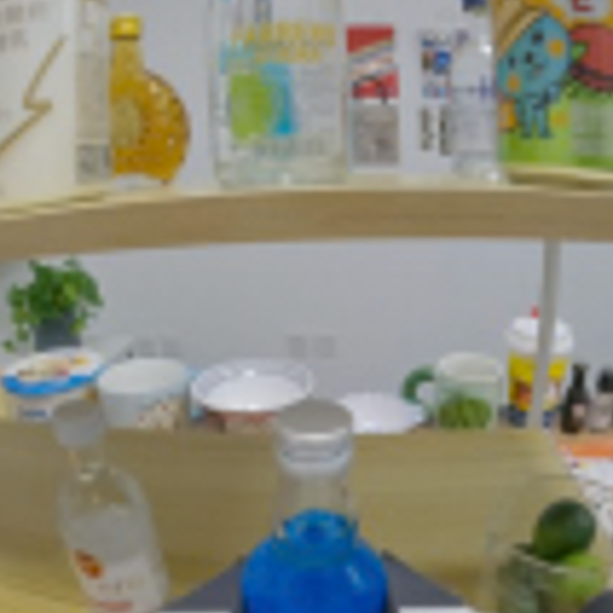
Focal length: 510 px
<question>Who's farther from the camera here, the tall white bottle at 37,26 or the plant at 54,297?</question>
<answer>the plant</answer>
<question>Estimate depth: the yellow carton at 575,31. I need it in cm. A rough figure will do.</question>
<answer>10 cm</answer>
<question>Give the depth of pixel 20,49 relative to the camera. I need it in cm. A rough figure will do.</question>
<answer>12 cm</answer>
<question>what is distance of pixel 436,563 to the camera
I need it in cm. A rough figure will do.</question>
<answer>21 cm</answer>
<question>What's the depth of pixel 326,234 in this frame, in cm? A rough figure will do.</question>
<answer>11 cm</answer>
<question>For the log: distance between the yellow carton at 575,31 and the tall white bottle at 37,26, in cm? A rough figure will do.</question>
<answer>15 cm</answer>
